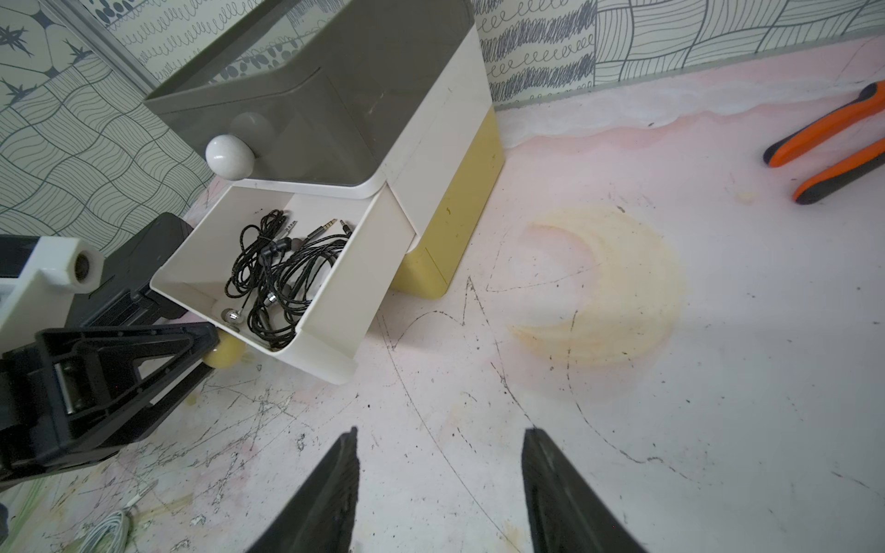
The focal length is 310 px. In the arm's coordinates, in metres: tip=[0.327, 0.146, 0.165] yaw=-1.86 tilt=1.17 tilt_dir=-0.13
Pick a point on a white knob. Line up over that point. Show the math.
White knob: pixel (228, 154)
Where the gripper would land: (516, 496)
Offset right in the image ~ -0.139 m
Offset up in the image ~ 0.164 m
Image right, in the arm's axes = (cos(yaw), sin(yaw)) = (cos(-1.86), sin(-1.86)) = (-0.285, -0.958)
Image up, in the arm's axes = (-sin(yaw), cos(yaw)) = (0.958, -0.285)
Move = offset right * image right + offset up * image up = -0.139 * (-0.285, -0.958) + 0.164 * (0.958, -0.285) = (0.197, 0.086) m
Goal = tip + move = (0.327, 0.146) + (0.197, 0.086) = (0.524, 0.232) m
Length of the move = sqrt(0.197**2 + 0.086**2) = 0.215 m
Lined up before the move (within 0.02 m)? 0.215 >= 0.02, so no
